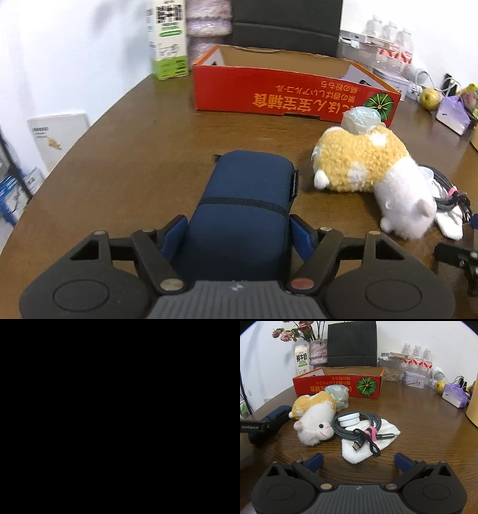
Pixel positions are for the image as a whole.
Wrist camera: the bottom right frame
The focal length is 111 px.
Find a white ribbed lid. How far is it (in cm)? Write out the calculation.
Position in the image: (349, 420)
Endpoints: (339, 422), (359, 417)
Span in pixels = sqrt((359 - 339)^2 + (422 - 417)^2) = 21 px
Actual span ≈ 3.7 cm
Depth = focal length * actual span / span in pixels = 111 * 3.7 / 21 = 19.6 cm
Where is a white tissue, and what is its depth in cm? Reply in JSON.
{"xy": [383, 434], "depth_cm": 18.0}
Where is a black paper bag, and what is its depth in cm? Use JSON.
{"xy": [351, 343], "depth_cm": 41.0}
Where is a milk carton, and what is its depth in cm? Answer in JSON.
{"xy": [302, 359], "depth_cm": 45.0}
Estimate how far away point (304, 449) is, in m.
0.165
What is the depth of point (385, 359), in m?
0.419
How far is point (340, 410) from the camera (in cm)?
26.0
